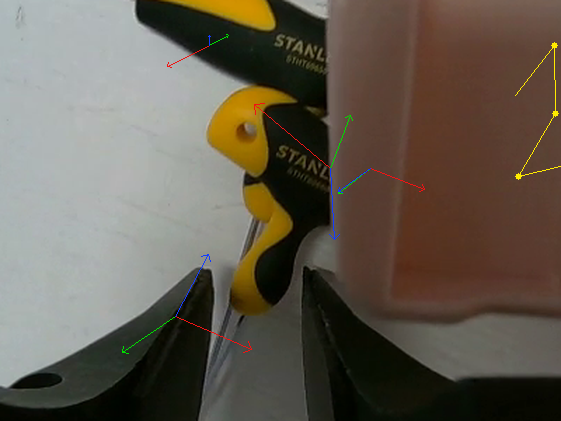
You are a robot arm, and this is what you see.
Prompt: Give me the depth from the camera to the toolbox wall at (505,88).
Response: 0.128 m

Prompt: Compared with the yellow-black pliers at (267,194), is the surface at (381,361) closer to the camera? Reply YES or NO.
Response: YES

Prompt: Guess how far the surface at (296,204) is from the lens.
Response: 0.127 m

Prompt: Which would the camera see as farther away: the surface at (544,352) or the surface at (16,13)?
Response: the surface at (16,13)

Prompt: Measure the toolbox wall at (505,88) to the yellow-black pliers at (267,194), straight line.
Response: 0.061 m

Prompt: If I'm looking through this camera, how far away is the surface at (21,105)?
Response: 0.171 m

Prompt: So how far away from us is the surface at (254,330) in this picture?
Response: 0.157 m

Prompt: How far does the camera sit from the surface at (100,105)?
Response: 0.162 m

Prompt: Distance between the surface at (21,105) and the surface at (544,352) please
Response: 0.165 m

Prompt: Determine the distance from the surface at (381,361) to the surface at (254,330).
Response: 0.076 m

